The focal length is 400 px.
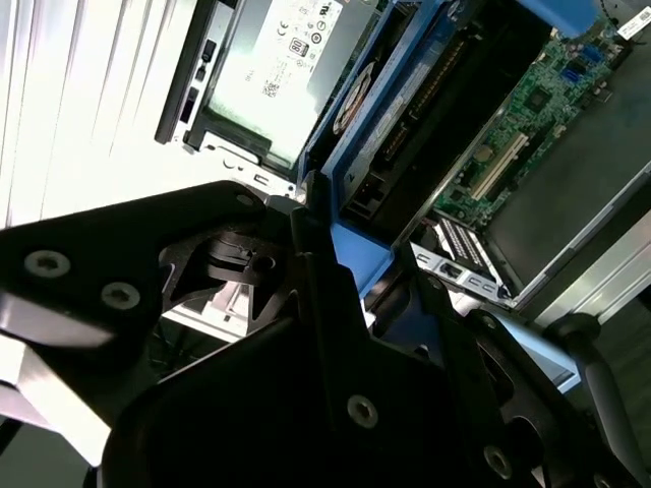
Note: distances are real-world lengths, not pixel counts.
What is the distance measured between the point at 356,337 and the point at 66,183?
0.539 m

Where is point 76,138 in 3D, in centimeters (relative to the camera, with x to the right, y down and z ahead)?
(-29.1, -12.2, 46.8)

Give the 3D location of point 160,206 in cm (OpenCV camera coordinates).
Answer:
(-3.7, -0.8, 9.1)

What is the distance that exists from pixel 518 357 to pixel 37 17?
0.522 metres

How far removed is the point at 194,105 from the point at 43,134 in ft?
0.994

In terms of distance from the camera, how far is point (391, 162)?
0.133 meters

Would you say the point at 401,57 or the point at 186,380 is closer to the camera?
the point at 186,380

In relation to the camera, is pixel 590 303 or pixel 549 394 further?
pixel 590 303

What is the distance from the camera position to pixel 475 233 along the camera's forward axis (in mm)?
487

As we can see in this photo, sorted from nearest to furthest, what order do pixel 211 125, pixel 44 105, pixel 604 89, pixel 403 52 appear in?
pixel 403 52, pixel 211 125, pixel 604 89, pixel 44 105

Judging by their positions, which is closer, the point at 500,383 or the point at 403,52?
the point at 500,383

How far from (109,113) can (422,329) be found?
0.469m

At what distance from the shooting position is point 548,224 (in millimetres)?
376

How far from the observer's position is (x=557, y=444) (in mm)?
92

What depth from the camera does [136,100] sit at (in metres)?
0.443

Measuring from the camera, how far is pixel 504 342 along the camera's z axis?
115 millimetres

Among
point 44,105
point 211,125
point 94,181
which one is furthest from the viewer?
point 94,181

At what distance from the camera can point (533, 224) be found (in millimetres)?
403

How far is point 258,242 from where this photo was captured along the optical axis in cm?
10.6

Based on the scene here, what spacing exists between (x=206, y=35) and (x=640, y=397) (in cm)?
218.1

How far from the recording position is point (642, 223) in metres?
0.506

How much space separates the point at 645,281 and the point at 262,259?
63.5 centimetres

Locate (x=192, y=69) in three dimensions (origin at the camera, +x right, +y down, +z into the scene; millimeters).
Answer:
(-88, -116, 268)
